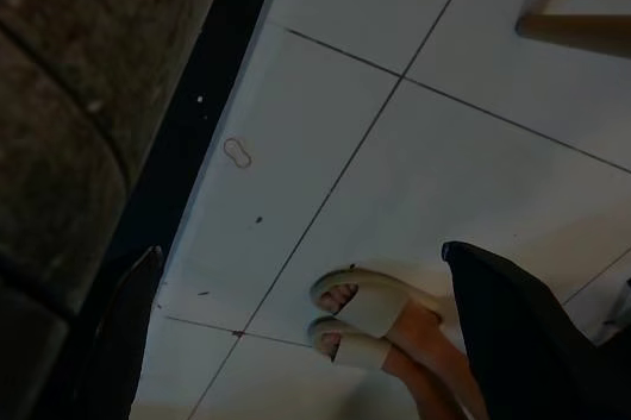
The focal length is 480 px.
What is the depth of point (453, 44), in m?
0.57
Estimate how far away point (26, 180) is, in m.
0.08
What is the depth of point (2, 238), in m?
0.07
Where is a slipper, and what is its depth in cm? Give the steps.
Position in the image: (363, 351)
Opposite edges: (338, 364), (353, 329)
Apparent size = sqrt((353 - 338)^2 + (364 - 329)^2) = 38 px
Actual size ≈ 6.9 cm
Depth = focal length * actual size / apparent size = 480 * 6.9 / 38 = 87.2 cm
